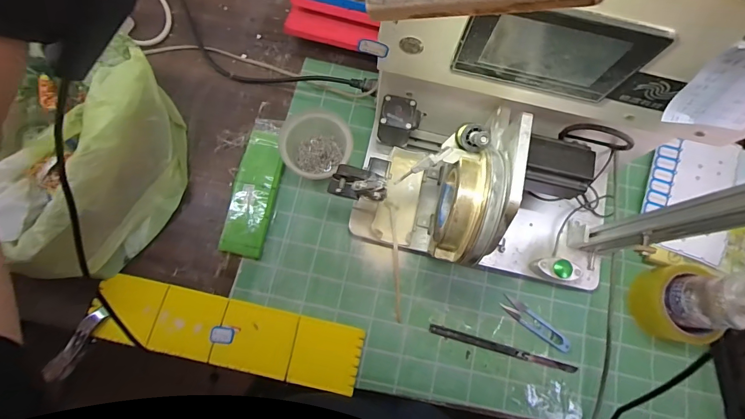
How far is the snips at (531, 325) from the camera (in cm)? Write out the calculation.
Edge pixels: (504, 296), (570, 347)
Real size ≈ 11.4 cm
Size in pixels = sqrt((570 - 504)^2 + (347 - 296)^2) = 83 px
Focal length ≈ 370 px
Depth = focal length * real size / size in pixels = 370 * 11.4 / 83 = 50.8 cm
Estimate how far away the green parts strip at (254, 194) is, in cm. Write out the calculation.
Edge pixels: (270, 131), (239, 255)
Real size ≈ 18.1 cm
Size in pixels = sqrt((270 - 239)^2 + (255 - 131)^2) = 128 px
Depth = focal length * real size / size in pixels = 370 * 18.1 / 128 = 52.3 cm
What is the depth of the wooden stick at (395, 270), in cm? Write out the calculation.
Edge pixels: (391, 203), (399, 323)
Real size ≈ 16.4 cm
Size in pixels = sqrt((399 - 391)^2 + (323 - 203)^2) = 120 px
Depth = focal length * real size / size in pixels = 370 * 16.4 / 120 = 50.6 cm
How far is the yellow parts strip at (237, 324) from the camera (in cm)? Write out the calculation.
Edge pixels: (105, 297), (360, 357)
Real size ≈ 33.8 cm
Size in pixels = sqrt((360 - 105)^2 + (357 - 297)^2) = 262 px
Depth = focal length * real size / size in pixels = 370 * 33.8 / 262 = 47.7 cm
